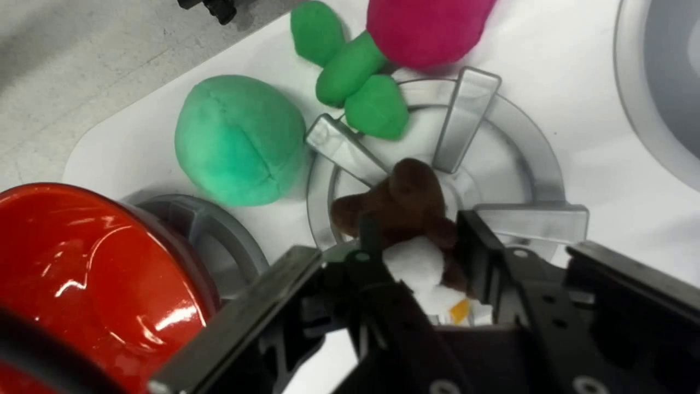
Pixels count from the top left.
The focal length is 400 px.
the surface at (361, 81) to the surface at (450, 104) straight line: 1.9 inches
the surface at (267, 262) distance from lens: 10.1 inches
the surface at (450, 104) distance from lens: 7.3 inches
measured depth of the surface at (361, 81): 8.1 inches
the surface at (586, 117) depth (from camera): 7.6 inches
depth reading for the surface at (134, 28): 30.2 inches
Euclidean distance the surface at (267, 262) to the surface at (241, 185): 3.3 inches
